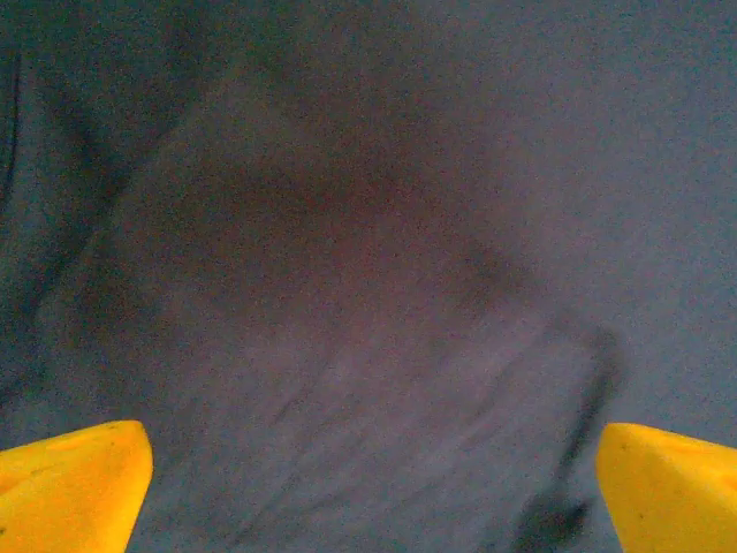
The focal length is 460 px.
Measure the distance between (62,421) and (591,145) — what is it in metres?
0.214

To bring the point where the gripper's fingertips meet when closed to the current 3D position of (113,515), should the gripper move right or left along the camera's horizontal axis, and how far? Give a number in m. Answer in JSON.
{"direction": "left", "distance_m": 0.047}

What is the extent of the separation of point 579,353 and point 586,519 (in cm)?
6.8

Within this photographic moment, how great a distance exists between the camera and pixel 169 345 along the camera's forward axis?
0.470 ft

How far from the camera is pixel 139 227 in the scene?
14.1 centimetres

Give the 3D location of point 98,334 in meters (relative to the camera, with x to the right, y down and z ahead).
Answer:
(-0.081, 0.017, 0.137)

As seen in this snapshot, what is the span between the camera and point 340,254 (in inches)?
6.19

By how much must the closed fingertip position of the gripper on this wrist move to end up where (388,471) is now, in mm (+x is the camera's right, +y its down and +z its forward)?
(7, 35, 69)

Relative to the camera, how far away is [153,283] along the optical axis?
14.2cm

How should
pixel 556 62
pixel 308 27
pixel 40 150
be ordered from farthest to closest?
pixel 556 62 → pixel 308 27 → pixel 40 150

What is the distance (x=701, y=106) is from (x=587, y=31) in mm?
66

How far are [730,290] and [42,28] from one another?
0.284 m

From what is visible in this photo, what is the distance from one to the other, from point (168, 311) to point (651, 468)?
0.430ft

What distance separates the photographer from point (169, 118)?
14.3 centimetres

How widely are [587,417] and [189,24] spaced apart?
206 mm

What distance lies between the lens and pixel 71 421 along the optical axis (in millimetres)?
136

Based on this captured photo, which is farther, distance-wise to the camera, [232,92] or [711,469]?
[232,92]

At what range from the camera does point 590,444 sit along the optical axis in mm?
185

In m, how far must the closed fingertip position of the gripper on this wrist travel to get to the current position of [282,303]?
0.071

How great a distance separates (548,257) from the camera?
180mm

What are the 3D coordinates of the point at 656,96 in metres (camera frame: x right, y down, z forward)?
(0.125, -0.079, 0.194)

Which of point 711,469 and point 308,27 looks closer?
point 711,469

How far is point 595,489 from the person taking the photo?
187mm

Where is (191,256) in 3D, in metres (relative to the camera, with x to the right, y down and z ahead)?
(-0.056, -0.007, 0.145)

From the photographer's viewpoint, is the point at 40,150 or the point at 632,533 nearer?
the point at 632,533

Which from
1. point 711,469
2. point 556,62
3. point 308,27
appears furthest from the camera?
point 556,62

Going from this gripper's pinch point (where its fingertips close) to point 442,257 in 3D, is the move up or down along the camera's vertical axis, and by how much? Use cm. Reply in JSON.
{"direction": "up", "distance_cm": 4.2}
